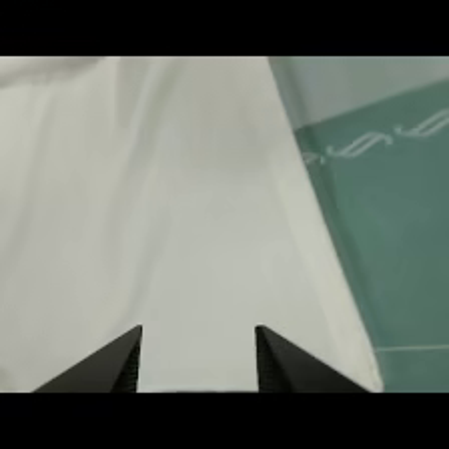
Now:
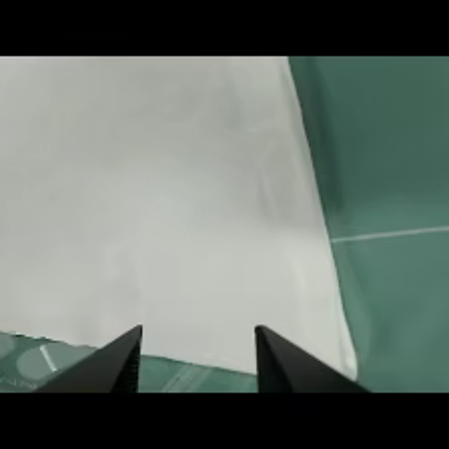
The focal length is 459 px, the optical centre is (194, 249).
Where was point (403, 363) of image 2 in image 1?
out of view
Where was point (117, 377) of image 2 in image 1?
on the gripper
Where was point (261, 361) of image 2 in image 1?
on the gripper
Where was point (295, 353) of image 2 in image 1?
on the gripper
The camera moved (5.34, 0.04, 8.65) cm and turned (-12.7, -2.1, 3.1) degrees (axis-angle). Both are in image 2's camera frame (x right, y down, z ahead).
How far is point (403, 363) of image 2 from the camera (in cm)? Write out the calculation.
Match in image 1: out of view, so can't triangulate
Depth ≈ 20.2 cm
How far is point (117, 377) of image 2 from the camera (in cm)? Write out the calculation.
Match in image 1: it moves with the camera, so can't triangulate
Depth ≈ 14.9 cm
